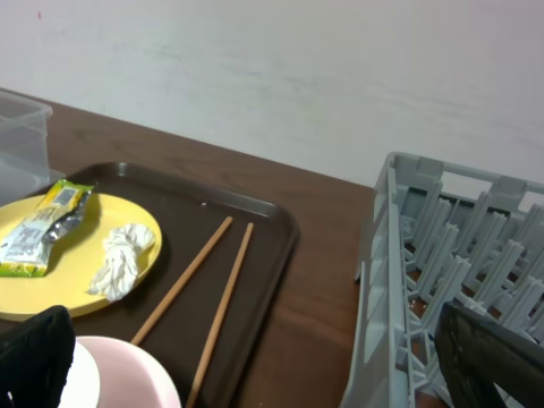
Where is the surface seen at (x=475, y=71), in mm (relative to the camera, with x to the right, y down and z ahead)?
(262, -171, 490)

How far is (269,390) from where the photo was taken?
0.268 m

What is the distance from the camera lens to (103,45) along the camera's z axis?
0.637 m

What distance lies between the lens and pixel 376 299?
272 mm

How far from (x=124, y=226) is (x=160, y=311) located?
0.370 feet

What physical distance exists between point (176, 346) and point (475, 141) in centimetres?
47.2

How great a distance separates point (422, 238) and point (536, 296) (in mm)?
138

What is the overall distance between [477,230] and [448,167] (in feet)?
0.274

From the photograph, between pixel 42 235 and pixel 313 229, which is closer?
pixel 42 235

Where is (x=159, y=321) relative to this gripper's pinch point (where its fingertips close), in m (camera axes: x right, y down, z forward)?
(-0.087, 0.063, 0.205)

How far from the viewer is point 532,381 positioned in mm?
64

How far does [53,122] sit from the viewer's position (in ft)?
2.079

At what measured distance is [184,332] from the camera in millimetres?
294

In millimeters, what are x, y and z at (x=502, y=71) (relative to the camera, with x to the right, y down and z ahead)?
(291, -167, 482)

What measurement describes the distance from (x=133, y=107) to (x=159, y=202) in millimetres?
304

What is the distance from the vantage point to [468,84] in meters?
0.498

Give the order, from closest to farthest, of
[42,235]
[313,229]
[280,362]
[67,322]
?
[67,322]
[280,362]
[42,235]
[313,229]

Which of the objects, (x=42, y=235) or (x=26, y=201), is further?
(x=26, y=201)

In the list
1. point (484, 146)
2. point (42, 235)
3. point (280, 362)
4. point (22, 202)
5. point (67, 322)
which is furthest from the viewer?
point (484, 146)

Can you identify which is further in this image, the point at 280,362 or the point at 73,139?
the point at 73,139

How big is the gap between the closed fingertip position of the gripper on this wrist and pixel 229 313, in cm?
23.6

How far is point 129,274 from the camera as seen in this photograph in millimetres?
304

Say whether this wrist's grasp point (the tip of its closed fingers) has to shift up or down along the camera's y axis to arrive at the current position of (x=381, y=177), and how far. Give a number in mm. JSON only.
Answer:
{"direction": "up", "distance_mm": 64}

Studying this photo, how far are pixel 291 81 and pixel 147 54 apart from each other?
25.9 cm

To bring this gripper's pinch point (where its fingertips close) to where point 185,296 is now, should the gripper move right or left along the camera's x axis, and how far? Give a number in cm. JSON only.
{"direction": "left", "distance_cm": 7.2}

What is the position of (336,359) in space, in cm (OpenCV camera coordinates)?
(5.1, 12.7, 30.2)

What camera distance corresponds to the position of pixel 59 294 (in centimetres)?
30.1
